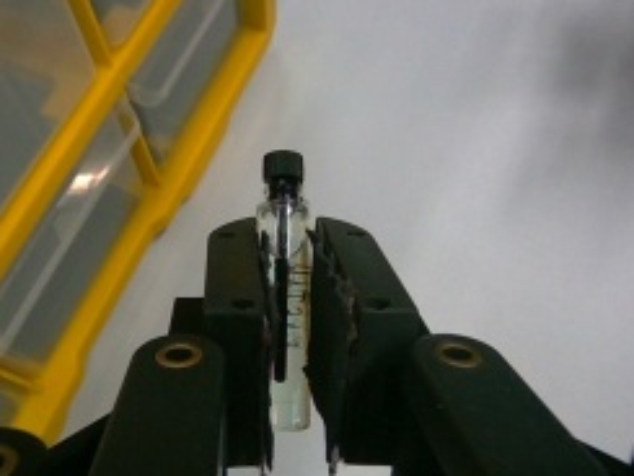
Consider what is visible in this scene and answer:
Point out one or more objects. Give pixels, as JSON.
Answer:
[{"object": "glass vial", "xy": [285, 293]}]

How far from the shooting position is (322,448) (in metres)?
0.27

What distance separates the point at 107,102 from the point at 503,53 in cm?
26.6

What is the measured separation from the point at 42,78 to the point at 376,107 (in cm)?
22.1

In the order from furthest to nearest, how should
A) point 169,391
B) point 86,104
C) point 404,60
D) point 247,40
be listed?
point 404,60 > point 247,40 > point 86,104 > point 169,391

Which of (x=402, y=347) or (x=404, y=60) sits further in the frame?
(x=404, y=60)

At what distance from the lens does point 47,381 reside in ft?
0.82

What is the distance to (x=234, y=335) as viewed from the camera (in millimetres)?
78

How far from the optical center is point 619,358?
0.30m

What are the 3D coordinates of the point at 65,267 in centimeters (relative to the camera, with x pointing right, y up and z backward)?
(-11.3, -1.3, -24.0)

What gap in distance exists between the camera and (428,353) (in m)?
0.08

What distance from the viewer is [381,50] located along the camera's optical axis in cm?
37.5

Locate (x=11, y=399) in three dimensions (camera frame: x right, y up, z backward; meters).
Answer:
(-0.137, -0.073, -0.234)

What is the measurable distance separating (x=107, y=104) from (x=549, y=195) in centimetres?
24.8

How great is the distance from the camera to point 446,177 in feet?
1.11

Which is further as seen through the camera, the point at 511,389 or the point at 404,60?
the point at 404,60

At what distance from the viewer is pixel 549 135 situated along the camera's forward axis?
355 millimetres

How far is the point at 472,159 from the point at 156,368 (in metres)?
0.30
